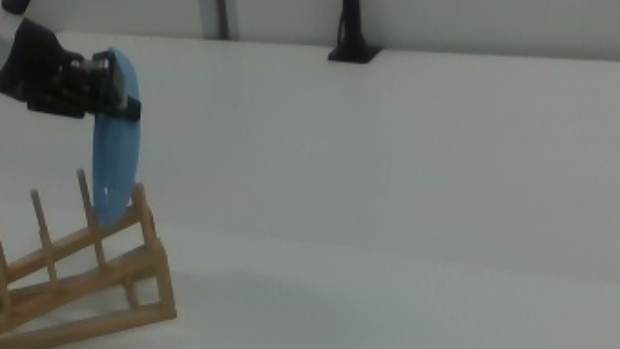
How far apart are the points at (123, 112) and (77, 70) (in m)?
0.092
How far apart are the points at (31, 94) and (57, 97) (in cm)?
5.0
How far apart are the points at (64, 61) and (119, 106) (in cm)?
9.9
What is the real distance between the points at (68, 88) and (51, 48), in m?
0.046
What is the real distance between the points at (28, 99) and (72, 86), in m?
0.047
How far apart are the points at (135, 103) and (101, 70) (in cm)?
9.3
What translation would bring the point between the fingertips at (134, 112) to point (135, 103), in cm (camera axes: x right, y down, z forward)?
0.3, -0.7, -1.8
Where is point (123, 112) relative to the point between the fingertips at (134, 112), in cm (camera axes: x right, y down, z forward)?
-1.0, 0.4, -2.3
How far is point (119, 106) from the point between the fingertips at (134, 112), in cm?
2.9
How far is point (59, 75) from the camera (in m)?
1.054
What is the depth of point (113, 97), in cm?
109.0
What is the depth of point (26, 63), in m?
1.015
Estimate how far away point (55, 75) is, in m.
1.055
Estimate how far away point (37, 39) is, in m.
1.023
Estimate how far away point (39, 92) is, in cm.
104.1
